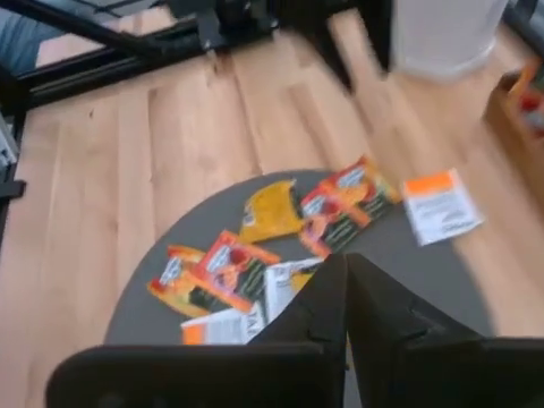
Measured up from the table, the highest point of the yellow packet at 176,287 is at 15 millimeters.
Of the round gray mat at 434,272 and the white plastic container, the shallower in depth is the round gray mat.
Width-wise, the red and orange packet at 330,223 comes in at 63 millimeters.
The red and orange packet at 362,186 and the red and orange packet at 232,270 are 165 millimeters apart.
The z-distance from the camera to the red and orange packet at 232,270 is 378 millimeters.
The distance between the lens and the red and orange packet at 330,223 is 392 millimeters.
